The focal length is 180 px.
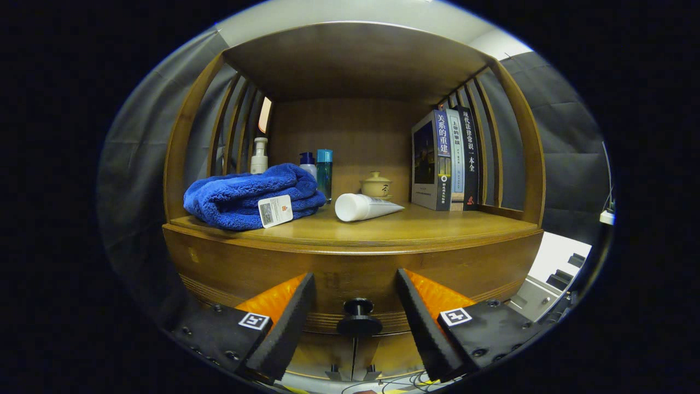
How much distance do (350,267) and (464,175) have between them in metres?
0.33

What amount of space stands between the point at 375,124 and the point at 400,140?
97 millimetres

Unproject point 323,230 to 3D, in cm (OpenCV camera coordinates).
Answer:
(-3.6, 3.4, 20.0)

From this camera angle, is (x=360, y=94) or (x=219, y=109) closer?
(x=219, y=109)

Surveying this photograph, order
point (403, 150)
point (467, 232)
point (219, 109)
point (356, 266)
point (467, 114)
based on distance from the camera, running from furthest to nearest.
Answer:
point (403, 150), point (467, 114), point (219, 109), point (467, 232), point (356, 266)

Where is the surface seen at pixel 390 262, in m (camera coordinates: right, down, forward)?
(0.032, 0.060, 0.150)

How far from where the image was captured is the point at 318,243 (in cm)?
16.2

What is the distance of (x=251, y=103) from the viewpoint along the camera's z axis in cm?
33.9

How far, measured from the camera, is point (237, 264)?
15.1cm

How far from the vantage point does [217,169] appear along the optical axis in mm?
275

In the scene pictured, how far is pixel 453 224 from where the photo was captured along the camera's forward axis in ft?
0.74

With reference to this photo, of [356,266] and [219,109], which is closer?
[356,266]

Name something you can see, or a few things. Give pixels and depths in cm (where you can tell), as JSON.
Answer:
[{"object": "white pump bottle", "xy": [259, 156], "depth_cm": 39.9}, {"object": "small capped bottle", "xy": [308, 162], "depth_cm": 43.6}, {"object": "small lidded ceramic cup", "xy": [375, 185], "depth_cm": 43.5}, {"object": "small dark round knob", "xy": [359, 318]}, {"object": "countertop", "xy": [437, 224], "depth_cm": 22.6}, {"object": "folded blue towel", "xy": [246, 197], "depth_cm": 18.1}]

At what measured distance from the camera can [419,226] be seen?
218mm

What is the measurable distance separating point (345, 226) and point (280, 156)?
42.4cm

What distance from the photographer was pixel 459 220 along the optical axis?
0.25m

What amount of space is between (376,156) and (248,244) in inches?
18.04

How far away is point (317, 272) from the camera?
0.15 meters
